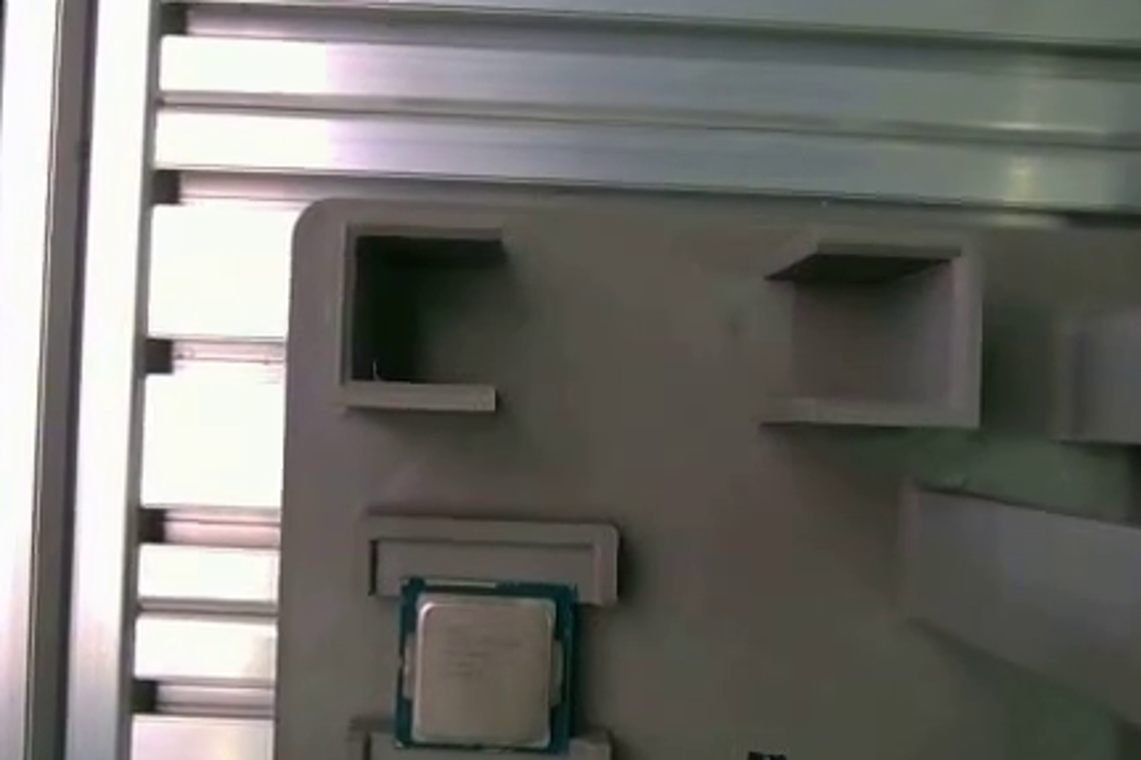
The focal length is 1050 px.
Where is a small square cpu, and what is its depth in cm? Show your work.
Location: (485, 647)
Endpoints: (400, 661), (569, 669)
Size in pixels = sqrt((569 - 400)**2 + (669 - 661)**2) = 169 px
Physical size ~ 3.7 cm
Depth = focal length * physical size / size in pixels = 1050 * 3.7 / 169 = 23.0 cm
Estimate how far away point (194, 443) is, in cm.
24.5
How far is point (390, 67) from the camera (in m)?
0.247
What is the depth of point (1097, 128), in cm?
24.8
